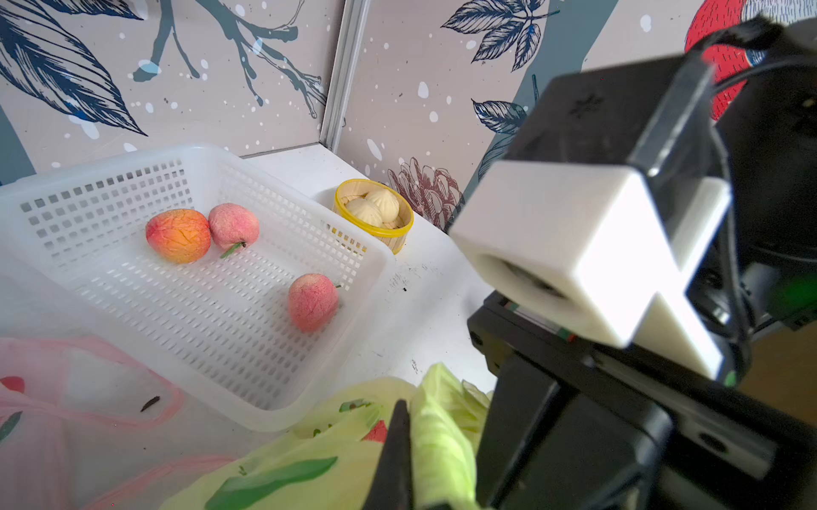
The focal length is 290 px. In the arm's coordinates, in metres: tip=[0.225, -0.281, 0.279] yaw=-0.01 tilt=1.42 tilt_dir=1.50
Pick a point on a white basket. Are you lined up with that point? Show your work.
White basket: at (200, 317)
Spot straight below the gripper: (406, 411)
Error right in the picture ≈ -0.173 m
Error up in the picture ≈ 0.189 m
Picture right, in the arm's axes = (cos(yaw), sin(yaw)) = (cos(-0.01), sin(-0.01)) = (1.000, -0.010)
Picture up, in the arm's axes = (-sin(yaw), cos(yaw)) = (0.010, 1.000)
Move = error right × picture right + error up × picture up = -0.173 × (1.000, -0.010) + 0.189 × (0.010, 1.000) = (-0.171, 0.191) m
New position = tip + move = (0.225, -0.281) + (-0.171, 0.191) = (0.054, -0.090) m
Length of the move = √((-0.171)² + 0.191²) = 0.256 m
Lined up (within 0.02 m)? 0.256 ≥ 0.02, so no
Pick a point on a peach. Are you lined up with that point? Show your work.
Peach: at (177, 230)
Spot straight below the gripper: (406, 411)
Error right in the picture ≈ -0.230 m
Error up in the picture ≈ 0.251 m
Picture right, in the arm's axes = (cos(yaw), sin(yaw)) = (cos(-0.01), sin(-0.01)) = (1.000, -0.010)
Picture up, in the arm's axes = (-sin(yaw), cos(yaw)) = (0.010, 1.000)
Move = error right × picture right + error up × picture up = -0.230 × (1.000, -0.010) + 0.251 × (0.010, 1.000) = (-0.227, 0.253) m
New position = tip + move = (0.225, -0.281) + (-0.227, 0.253) = (-0.002, -0.028) m
Length of the move = √((-0.227)² + 0.253²) = 0.340 m
Lined up (within 0.02 m)? 0.340 ≥ 0.02, so no
